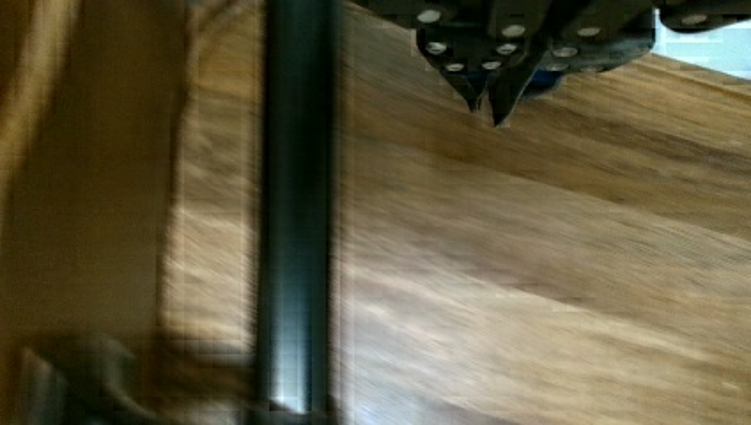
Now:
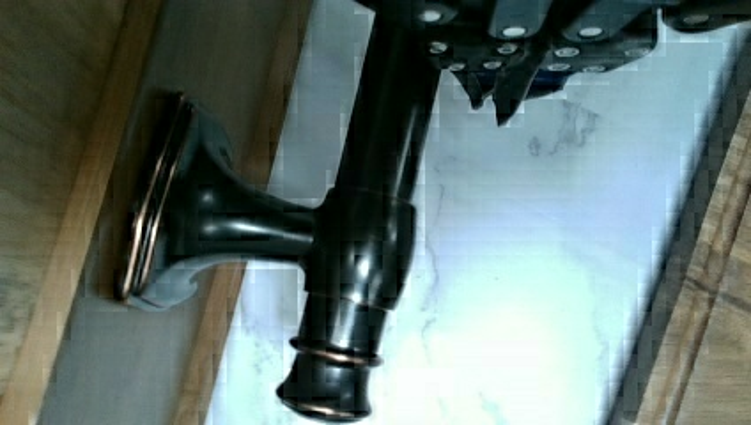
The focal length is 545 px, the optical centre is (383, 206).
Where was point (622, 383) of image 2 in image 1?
out of view
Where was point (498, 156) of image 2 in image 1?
out of view
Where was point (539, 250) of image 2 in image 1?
out of view
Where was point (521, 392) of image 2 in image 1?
out of view
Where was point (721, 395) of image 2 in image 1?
out of view
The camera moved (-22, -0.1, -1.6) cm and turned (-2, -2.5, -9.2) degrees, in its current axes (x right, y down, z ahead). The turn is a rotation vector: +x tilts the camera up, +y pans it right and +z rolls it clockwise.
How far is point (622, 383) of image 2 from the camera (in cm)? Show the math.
In image 1: out of view, so can't triangulate
Estimated depth ≈ 21.2 cm
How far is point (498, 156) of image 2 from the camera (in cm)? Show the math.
In image 1: out of view, so can't triangulate
Estimated depth ≈ 22.3 cm
